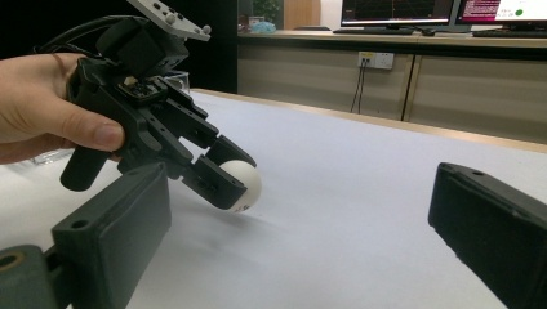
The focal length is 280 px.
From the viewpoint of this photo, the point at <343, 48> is 1.512 m away.
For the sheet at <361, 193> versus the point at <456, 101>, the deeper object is the point at <456, 101>.
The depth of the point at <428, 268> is 0.199 m.
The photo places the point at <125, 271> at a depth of 0.063 m.
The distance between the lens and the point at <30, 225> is 0.246 m.
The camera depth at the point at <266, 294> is 0.183 m.
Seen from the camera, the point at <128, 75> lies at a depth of 0.188 m.
